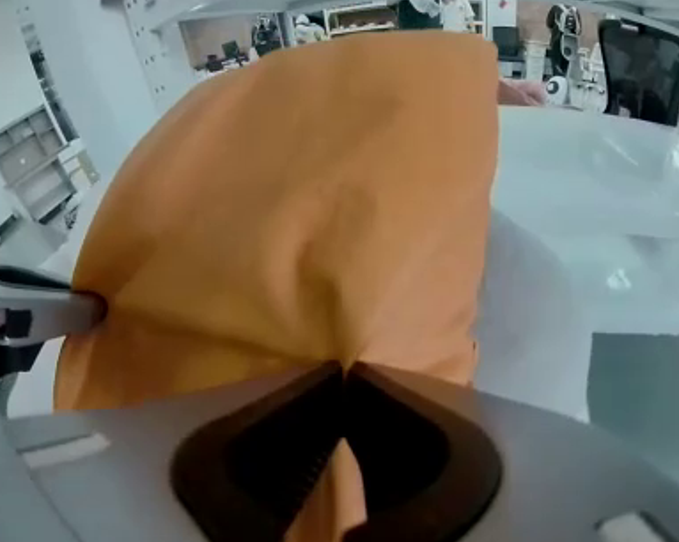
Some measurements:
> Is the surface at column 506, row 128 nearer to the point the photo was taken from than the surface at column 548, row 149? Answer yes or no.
no
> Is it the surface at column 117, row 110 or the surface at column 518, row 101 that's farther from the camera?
the surface at column 518, row 101
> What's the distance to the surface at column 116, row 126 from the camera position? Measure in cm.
38.6 cm
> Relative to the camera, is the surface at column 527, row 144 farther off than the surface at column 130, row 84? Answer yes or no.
yes
